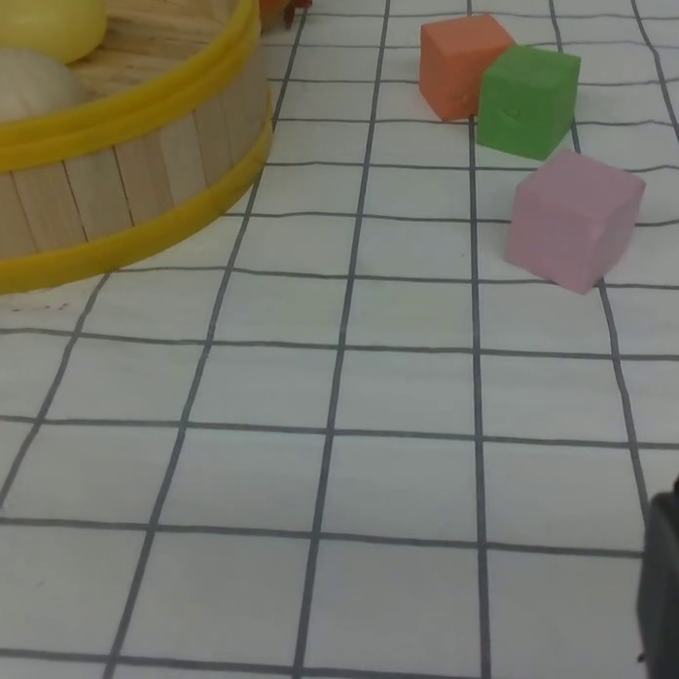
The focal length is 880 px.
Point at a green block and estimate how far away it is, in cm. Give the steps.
Position in the image: (526, 108)
Endpoints: (518, 155), (537, 48)
Size in the image = √((537 - 518)² + (155 - 48)²) = 109 px
Physical size ≈ 4.7 cm
Distance = focal length × physical size / size in the image = 880 × 4.7 / 109 = 37.9 cm
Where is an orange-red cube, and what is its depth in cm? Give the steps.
Position in the image: (466, 43)
Endpoints: (466, 17), (466, 118)
Size in the image = 118 - 17 = 101 px
Physical size ≈ 4.6 cm
Distance = focal length × physical size / size in the image = 880 × 4.6 / 101 = 40.1 cm
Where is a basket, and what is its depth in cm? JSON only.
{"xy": [20, 205], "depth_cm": 31.3}
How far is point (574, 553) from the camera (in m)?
0.250
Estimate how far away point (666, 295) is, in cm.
32.7
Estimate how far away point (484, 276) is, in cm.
33.8
